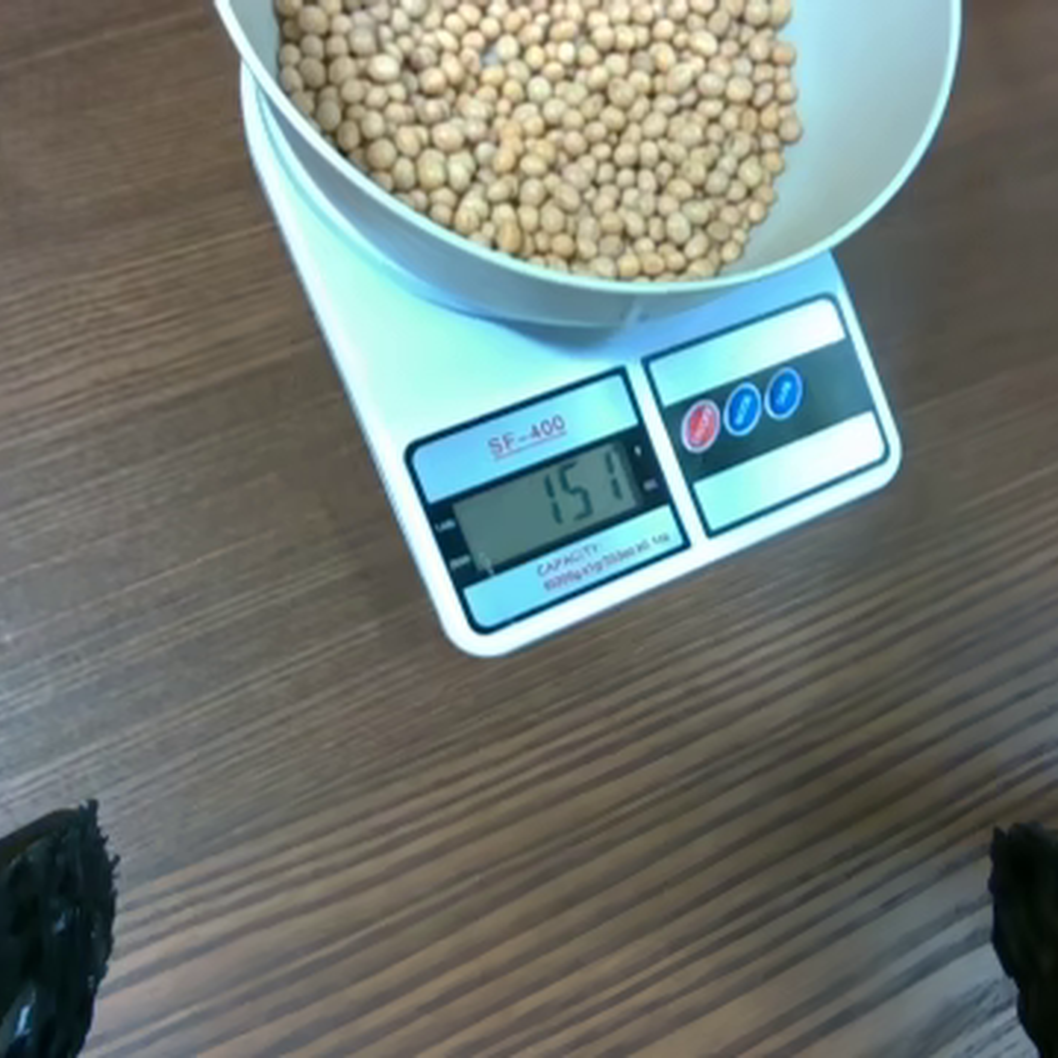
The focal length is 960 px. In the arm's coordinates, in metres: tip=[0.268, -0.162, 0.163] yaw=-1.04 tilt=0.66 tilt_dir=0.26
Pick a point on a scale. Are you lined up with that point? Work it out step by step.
Scale: pixel (392, 336)
Where the gripper would land if lowered vertically: (441, 763)
Gap right in the picture ≈ -0.019 m
Gap up in the picture ≈ 0.112 m
Picture right, in the arm's axes = (cos(yaw), sin(yaw)) = (cos(-1.04), sin(-1.04)) = (0.506, -0.862)
Picture up, in the arm's axes = (-sin(yaw), cos(yaw)) = (0.862, 0.506)
Move = gap right · picture right + gap up · picture up = -0.019 · (0.506, -0.862) + 0.112 · (0.862, 0.506) = (0.087, 0.073) m
Goal = tip + move = (0.268, -0.162) + (0.087, 0.073) = (0.355, -0.089) m
Length of the move = √(0.087² + 0.073²) = 0.114 m
Lined up (within 0.02 m)? 0.114 ≥ 0.02, so no
